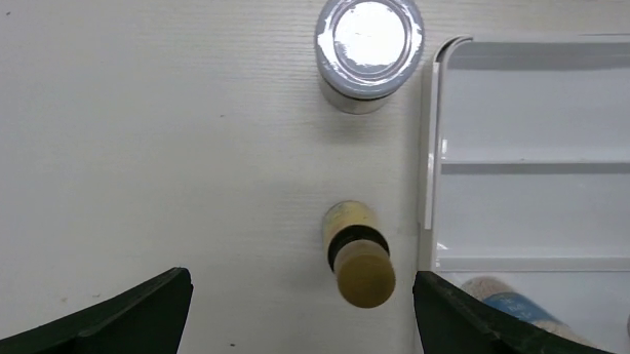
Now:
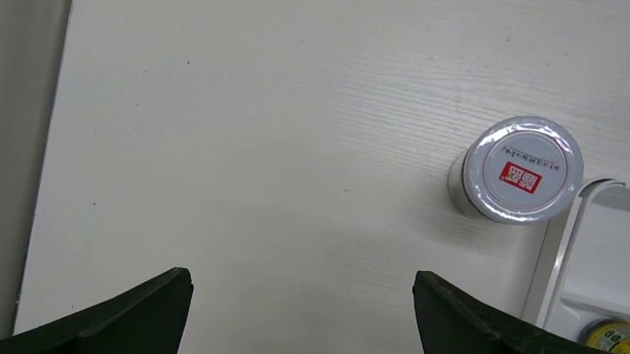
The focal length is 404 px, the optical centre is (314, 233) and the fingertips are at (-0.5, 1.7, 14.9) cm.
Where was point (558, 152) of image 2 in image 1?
[394, 8]
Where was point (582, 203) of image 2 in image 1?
[439, 70]
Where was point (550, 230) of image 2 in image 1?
[423, 100]
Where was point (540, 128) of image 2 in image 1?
out of view
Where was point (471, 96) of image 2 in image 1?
out of view
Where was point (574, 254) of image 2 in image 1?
[443, 128]
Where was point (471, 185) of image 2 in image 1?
[333, 73]
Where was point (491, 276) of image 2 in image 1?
[384, 165]
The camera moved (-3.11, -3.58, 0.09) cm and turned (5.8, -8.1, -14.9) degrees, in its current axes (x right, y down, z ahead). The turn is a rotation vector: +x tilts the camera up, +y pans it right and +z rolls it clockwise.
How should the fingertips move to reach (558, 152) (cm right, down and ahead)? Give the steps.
In image 1: (394, 8)
Lens distortion: small
Corrected for the turn = (394, 8) rotated by (-5.8, 8.1, 14.9) degrees = (501, 84)
Shift in y = 84 − 152 = -68 px
Pixels from centre = 84 − 233 = -149 px
Depth = (focal length × move down − pixels from centre × move ahead) ÷ shift = (404 × (-3.58) − (-149) × 0.09) ÷ (-68) = (-1446.32 − (-13.41)) ÷ (-68) = -1432.91 ÷ (-68) = 21.1 cm
Right of the camera ≈ 12.9 cm
Down from the camera ≈ -4.3 cm
From the fingertips = (right, down, depth) − fingertips = (12.9, -4.3, 21.1) − (-0.5, 1.7, 14.9) = (13.4, -6.0, 6.2) cm
Between the fingers? no
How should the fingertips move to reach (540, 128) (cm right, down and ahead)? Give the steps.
In image 1: out of view, so can't triangulate
Depth ≈ 22.1 cm
Right of the camera = (x − centre x) × depth ÷ focal length = (540 − 314) × 22.1 ÷ 404 = 12.4 cm
Down from the camera = (y − centre y) × depth ÷ focal length = (128 − 233) × 22.1 ÷ 404 = -5.7 cm
From the fingertips = (right, down, depth) − fingertips = (12.4, -5.7, 22.1) − (-0.5, 1.7, 14.9) = (12.9, -7.4, 7.2) cm
Between the fingers? no
